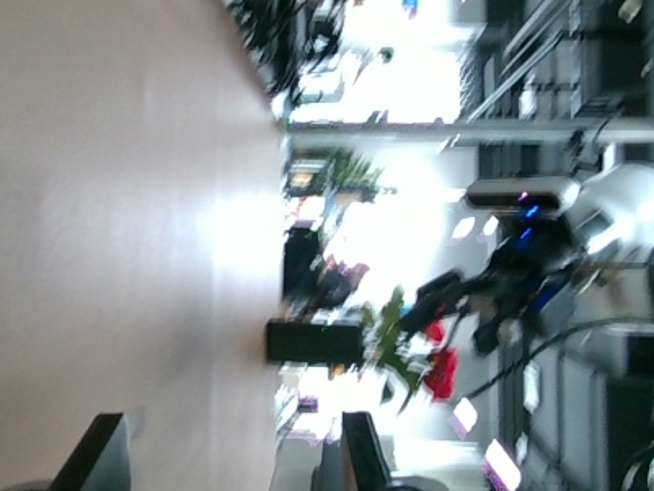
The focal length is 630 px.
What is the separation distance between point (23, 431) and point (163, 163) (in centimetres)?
28.6

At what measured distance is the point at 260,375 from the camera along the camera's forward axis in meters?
1.24

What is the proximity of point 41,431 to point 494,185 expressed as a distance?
539mm

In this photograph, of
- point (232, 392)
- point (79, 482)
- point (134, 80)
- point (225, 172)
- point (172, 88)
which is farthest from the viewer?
point (232, 392)

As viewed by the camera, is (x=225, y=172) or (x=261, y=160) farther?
(x=261, y=160)

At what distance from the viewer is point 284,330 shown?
1.33 m

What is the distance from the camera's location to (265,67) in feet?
3.82

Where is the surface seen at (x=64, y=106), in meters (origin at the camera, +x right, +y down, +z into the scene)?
(-0.149, -0.079, 0.344)

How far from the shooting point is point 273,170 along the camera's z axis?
1.40 metres

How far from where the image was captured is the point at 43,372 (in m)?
0.33

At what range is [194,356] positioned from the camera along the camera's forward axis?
68.3 cm

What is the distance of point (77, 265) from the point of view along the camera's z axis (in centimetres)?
37.0

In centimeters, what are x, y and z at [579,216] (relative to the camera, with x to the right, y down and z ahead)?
(25.6, -3.1, 66.4)

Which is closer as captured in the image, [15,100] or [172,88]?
[15,100]

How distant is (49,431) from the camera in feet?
1.12

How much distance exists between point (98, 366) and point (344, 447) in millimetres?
303

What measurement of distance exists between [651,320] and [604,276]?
0.193 ft

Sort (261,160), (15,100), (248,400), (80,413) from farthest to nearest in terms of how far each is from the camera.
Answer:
1. (261,160)
2. (248,400)
3. (80,413)
4. (15,100)

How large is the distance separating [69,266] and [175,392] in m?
0.28

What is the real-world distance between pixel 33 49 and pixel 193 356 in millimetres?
428

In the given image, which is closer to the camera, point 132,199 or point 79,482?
point 79,482

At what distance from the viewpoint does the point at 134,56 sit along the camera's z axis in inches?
17.98

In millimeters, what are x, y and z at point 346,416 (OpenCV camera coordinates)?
(4, 41, 156)
